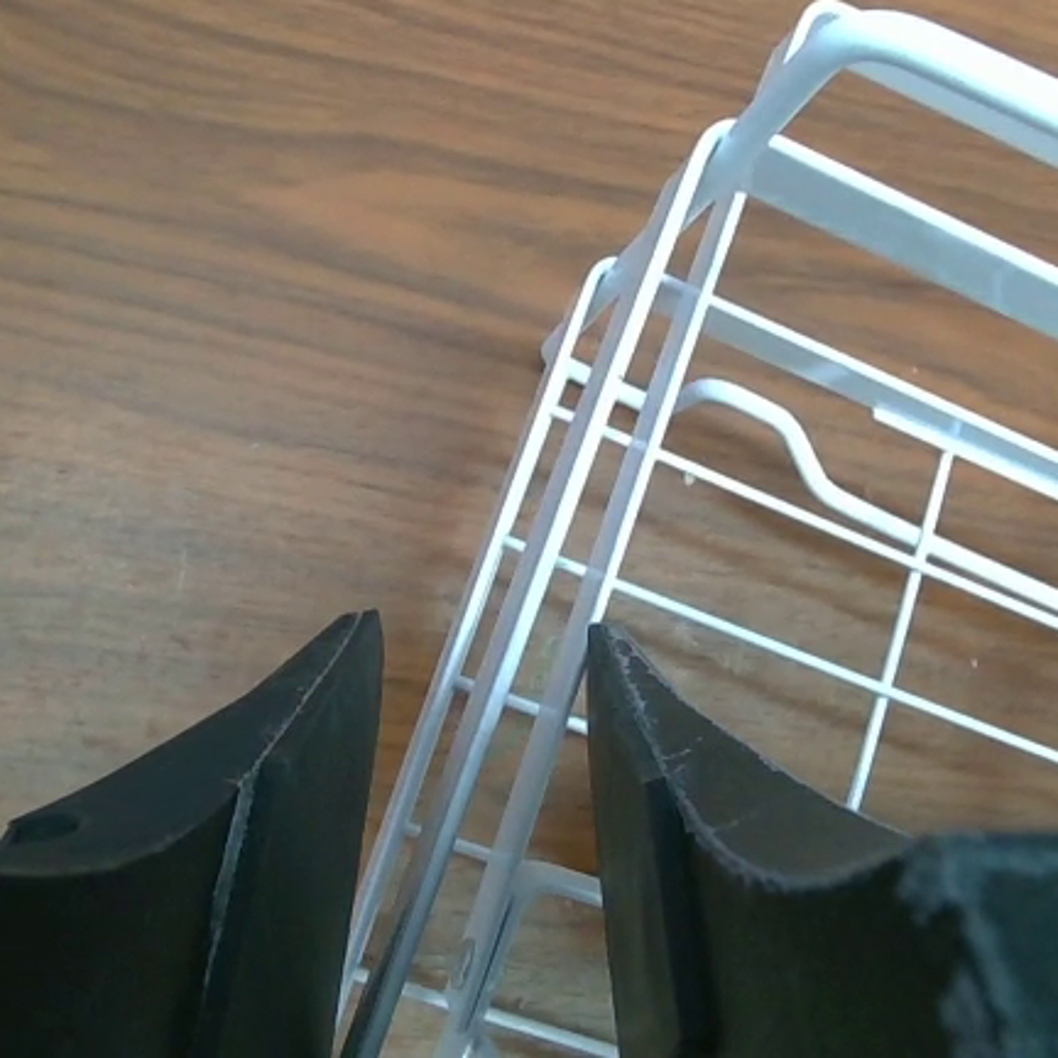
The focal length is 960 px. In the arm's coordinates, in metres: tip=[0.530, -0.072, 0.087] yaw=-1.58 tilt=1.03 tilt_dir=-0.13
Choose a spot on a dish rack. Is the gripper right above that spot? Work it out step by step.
Dish rack: pixel (745, 160)
Where the gripper would land: (439, 649)
Gap right in the picture ≈ 0.027 m
Gap up in the picture ≈ 0.061 m
Picture right, in the arm's axes = (cos(yaw), sin(yaw)) = (cos(-1.58), sin(-1.58)) = (-0.009, -1.000)
Picture up, in the arm's axes = (-sin(yaw), cos(yaw)) = (1.000, -0.009)
Move = gap right × picture right + gap up × picture up = 0.027 × (-0.009, -1.000) + 0.061 × (1.000, -0.009) = (0.061, -0.028) m
Target = tip + move = (0.530, -0.072) + (0.061, -0.028) = (0.591, -0.100) m
Distance to move = √(0.061² + (-0.028)²) = 0.067 m
Lined up (within 0.02 m)? 0.067 ≥ 0.02, so no
